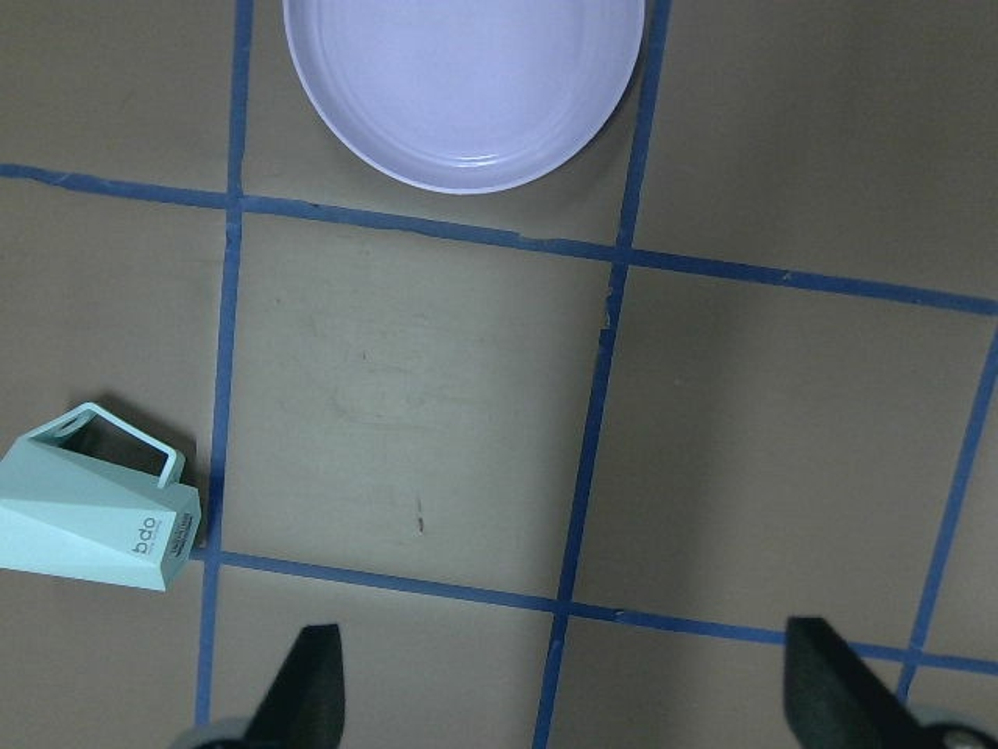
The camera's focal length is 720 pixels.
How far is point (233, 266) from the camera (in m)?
0.455
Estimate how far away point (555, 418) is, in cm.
46.8
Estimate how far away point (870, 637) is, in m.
0.490
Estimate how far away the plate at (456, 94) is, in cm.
40.4
